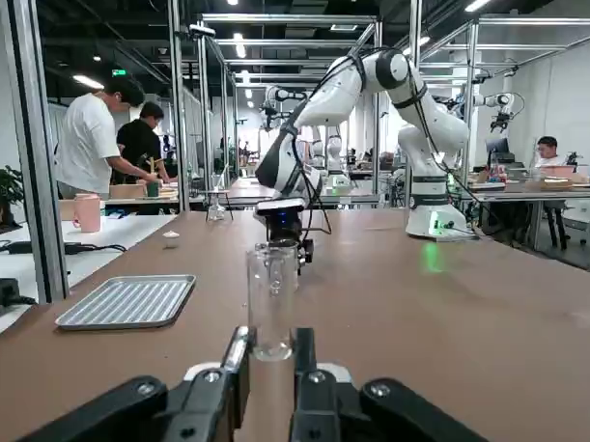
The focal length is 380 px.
depth at pixel (437, 368)	19.4 inches.
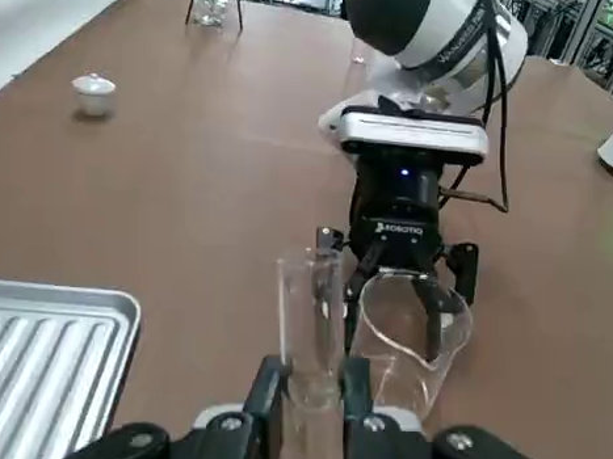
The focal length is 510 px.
depth at the test tube located at (313, 329)	5.5 inches.
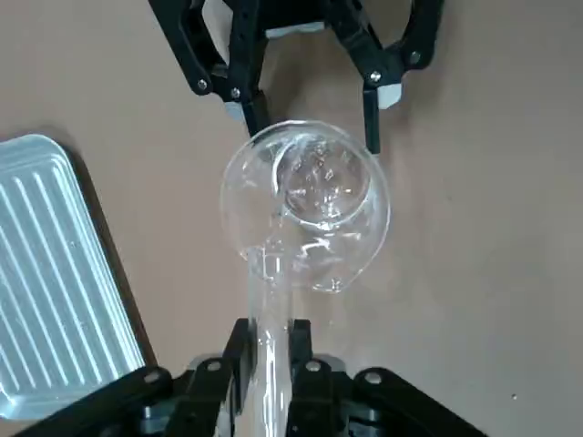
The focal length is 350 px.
depth at pixel (268, 163)	7.0 inches.
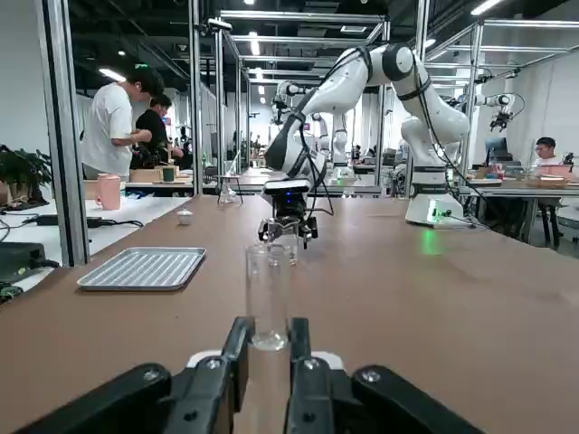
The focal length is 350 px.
depth at the test tube located at (270, 293)	5.5 inches.
